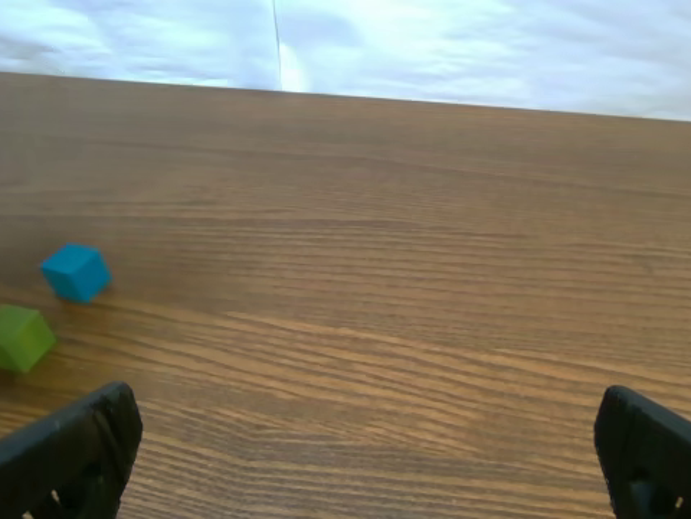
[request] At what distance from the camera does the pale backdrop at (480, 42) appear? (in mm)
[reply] 516 mm
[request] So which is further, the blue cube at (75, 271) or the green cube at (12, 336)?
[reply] the blue cube
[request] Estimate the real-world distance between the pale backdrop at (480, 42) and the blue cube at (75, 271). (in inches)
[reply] 18.0 in
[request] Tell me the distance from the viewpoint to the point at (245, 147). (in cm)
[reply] 49.0 cm
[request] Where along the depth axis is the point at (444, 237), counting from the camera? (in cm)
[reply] 36.8 cm
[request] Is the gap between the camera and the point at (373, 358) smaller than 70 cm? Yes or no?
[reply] yes
